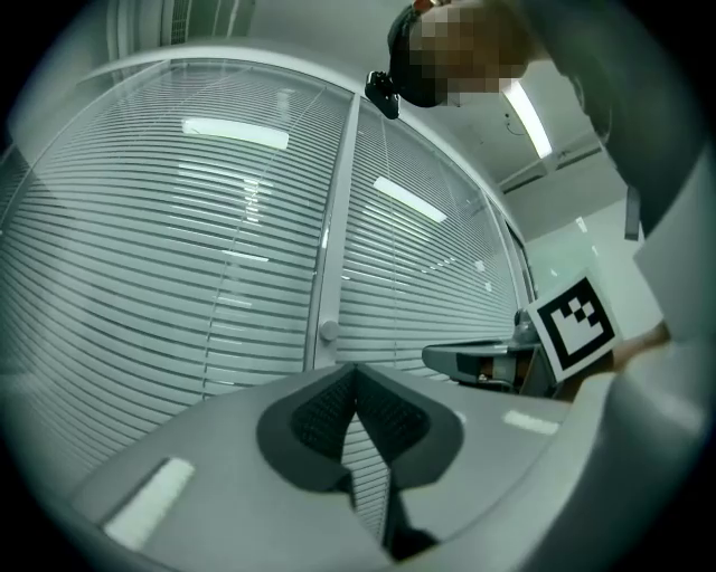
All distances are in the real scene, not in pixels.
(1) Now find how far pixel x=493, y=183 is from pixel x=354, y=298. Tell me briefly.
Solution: Just about 2912 mm.
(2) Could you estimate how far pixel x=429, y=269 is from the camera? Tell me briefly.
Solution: Looks like 456 mm.
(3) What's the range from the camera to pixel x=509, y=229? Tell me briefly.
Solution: About 1471 mm from the camera.
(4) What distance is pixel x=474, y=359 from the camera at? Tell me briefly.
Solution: 127 mm, roughly.
